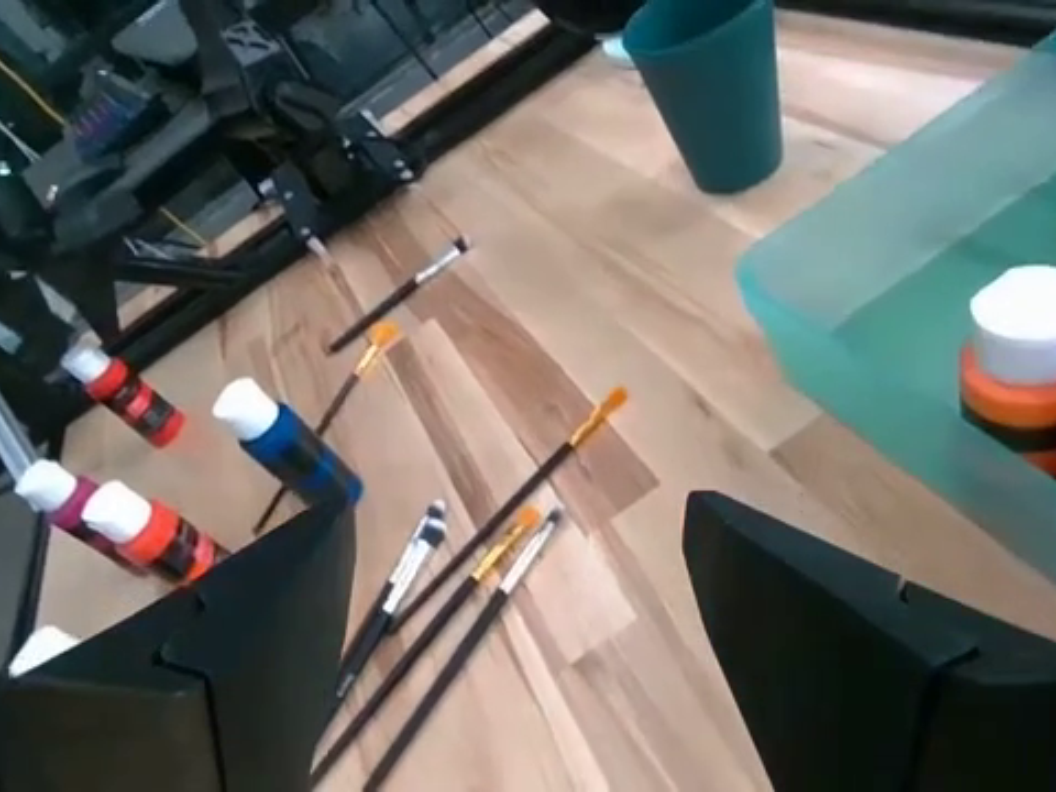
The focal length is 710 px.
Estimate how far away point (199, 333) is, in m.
0.692
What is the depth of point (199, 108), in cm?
99.5
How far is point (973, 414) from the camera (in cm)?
21.9
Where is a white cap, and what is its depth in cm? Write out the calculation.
Pixel: (1035, 309)
Edge pixels: (1032, 265), (1032, 383)
Size in the image = 383 − 265 = 118 px
True size ≈ 3.3 cm
Distance from the camera = focal length × true size ÷ size in the image = 710 × 3.3 ÷ 118 = 19.9 cm
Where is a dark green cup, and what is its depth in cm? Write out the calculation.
Pixel: (698, 42)
Edge pixels: (653, 99), (778, 91)
Size in the image = √((778 − 653)² + (99 − 91)²) = 125 px
True size ≈ 6.9 cm
Distance from the camera = focal length × true size ÷ size in the image = 710 × 6.9 ÷ 125 = 39.2 cm
